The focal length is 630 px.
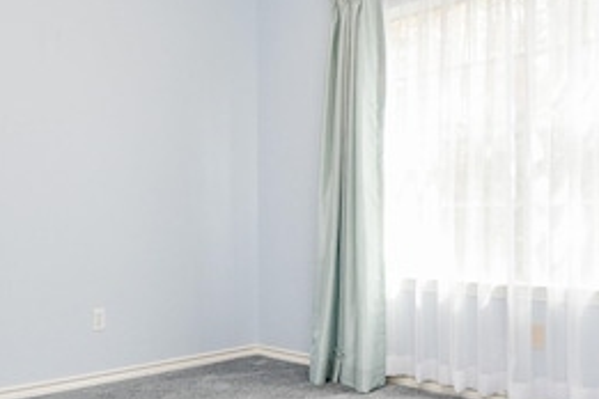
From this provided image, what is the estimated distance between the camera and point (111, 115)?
3.35 m

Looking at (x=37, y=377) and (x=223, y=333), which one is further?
(x=223, y=333)

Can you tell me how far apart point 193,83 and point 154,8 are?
475mm

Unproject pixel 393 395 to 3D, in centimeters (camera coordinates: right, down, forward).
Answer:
(45, 96, 306)

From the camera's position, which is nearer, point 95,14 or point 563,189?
point 563,189

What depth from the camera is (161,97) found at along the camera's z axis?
3594mm

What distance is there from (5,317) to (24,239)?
38 cm

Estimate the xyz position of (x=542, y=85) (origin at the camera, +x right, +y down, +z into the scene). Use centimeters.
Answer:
(102, -48, 274)

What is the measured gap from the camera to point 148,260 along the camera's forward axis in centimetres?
348

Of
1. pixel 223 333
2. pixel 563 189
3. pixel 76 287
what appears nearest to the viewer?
pixel 563 189

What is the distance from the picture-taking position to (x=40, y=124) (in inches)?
120

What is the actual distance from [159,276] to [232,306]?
1.89 ft

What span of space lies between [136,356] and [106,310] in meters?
0.32

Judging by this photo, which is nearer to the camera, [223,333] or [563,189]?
[563,189]

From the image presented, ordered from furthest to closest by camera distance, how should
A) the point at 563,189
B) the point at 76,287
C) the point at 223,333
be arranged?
the point at 223,333, the point at 76,287, the point at 563,189

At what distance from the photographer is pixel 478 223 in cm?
293

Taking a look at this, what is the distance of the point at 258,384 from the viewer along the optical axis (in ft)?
10.7

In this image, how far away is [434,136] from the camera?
311 centimetres

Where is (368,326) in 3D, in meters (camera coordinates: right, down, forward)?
(0.34, 0.64, 3.14)

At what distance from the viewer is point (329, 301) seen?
3314mm

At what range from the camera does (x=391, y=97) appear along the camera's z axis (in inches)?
130

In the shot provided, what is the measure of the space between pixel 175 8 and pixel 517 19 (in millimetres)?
1908

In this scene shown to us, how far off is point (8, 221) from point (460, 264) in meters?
2.14
